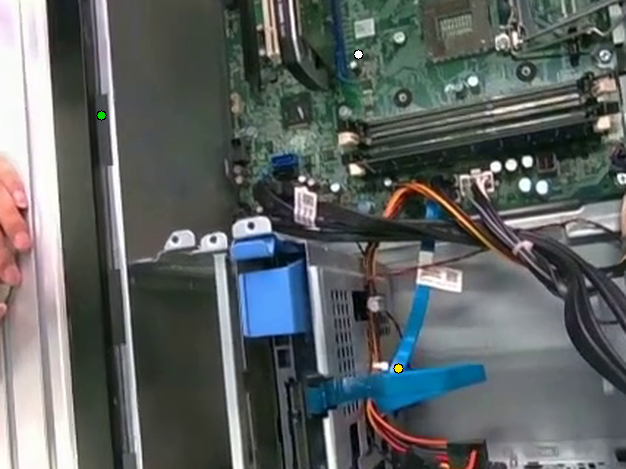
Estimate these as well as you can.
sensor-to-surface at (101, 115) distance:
0.26 meters.
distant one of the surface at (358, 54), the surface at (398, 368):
The surface at (358, 54).
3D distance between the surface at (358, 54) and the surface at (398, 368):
0.21 meters.
